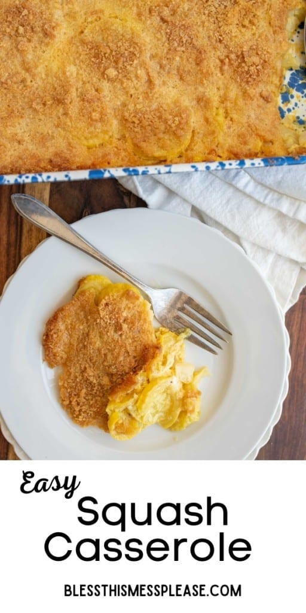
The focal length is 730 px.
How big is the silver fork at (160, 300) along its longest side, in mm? 184 mm
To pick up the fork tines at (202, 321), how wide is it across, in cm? 2.3 cm
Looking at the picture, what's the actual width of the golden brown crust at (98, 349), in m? 0.073 m
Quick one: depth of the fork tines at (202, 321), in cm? 52.0 cm
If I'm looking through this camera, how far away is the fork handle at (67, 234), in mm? 509 mm
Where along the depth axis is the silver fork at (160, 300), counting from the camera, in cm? 52.0 cm
